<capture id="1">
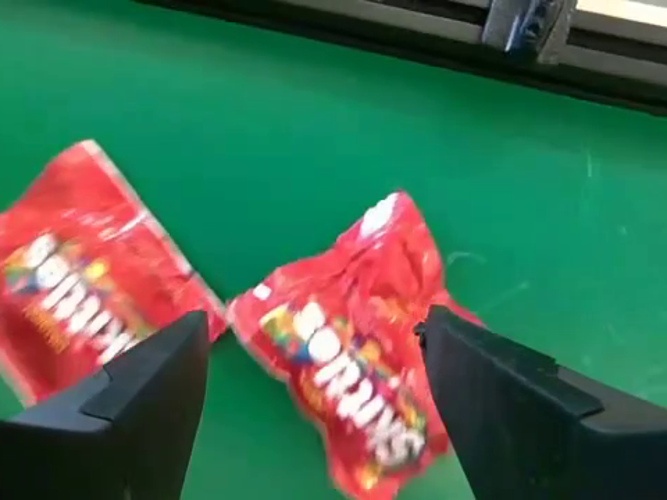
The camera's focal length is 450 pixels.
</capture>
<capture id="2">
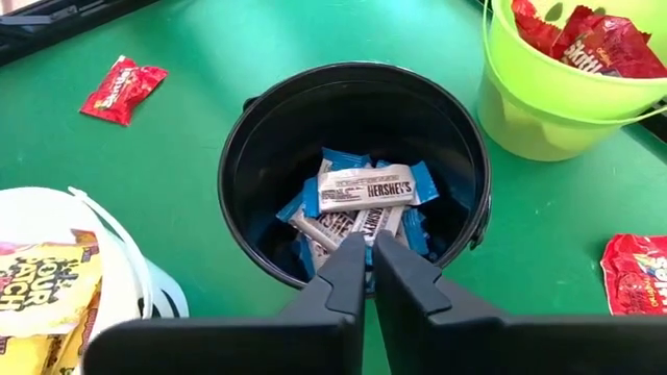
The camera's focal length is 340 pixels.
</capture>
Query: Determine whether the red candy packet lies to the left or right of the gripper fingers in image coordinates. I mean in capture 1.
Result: left
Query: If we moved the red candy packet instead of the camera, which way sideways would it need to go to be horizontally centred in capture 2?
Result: left
